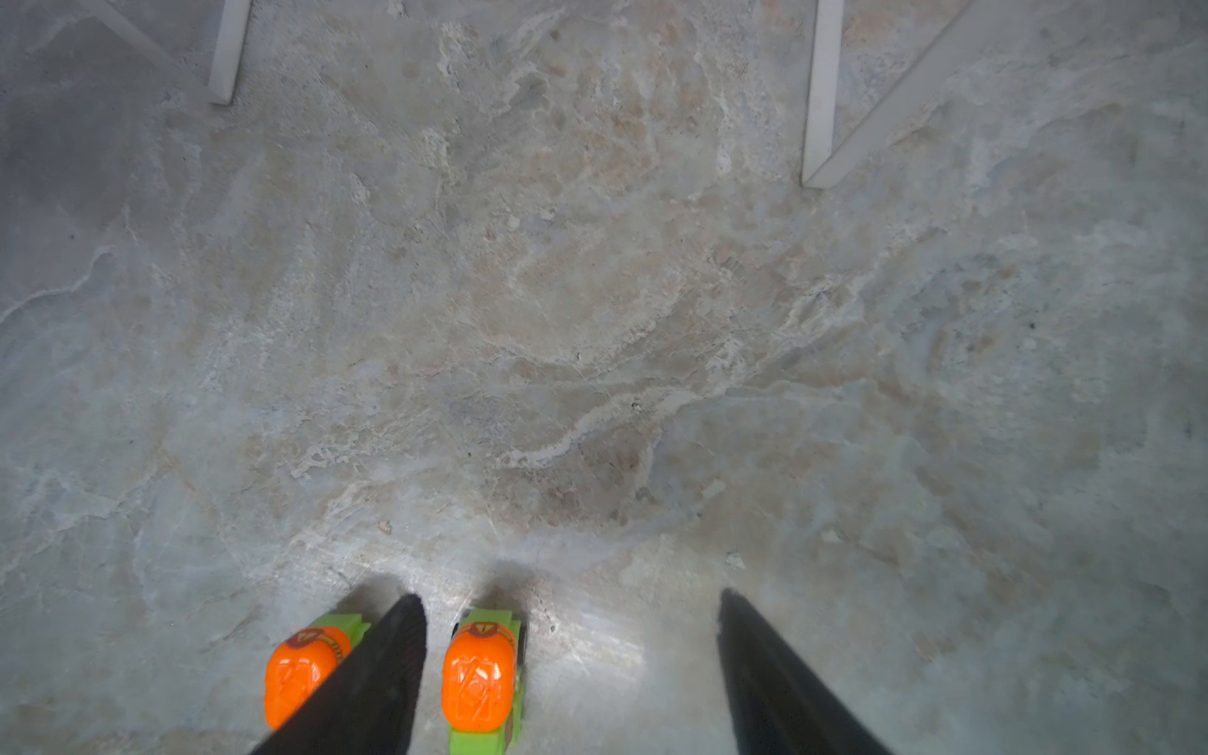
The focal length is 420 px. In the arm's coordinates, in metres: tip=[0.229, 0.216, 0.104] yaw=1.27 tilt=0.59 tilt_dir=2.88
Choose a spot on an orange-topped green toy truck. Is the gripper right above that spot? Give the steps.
Orange-topped green toy truck: at (484, 659)
Where the gripper would land: (572, 527)
Offset right in the picture ≈ -0.030 m
Offset up in the picture ≈ -0.035 m
Picture right, in the arm's axes = (cos(yaw), sin(yaw)) = (cos(1.27), sin(1.27)) = (0.296, 0.955)
Picture up, in the arm's axes = (-sin(yaw), cos(yaw)) = (-0.955, 0.296)
Move = offset right × picture right + offset up × picture up = -0.030 × (0.296, 0.955) + (-0.035) × (-0.955, 0.296) = (0.025, -0.039) m
Target = tip + move = (0.229, 0.216) + (0.025, -0.039) = (0.254, 0.177) m
Length of the move = √(0.025² + (-0.039)²) = 0.046 m
Lined up (within 0.02 m)? 0.046 ≥ 0.02, so no
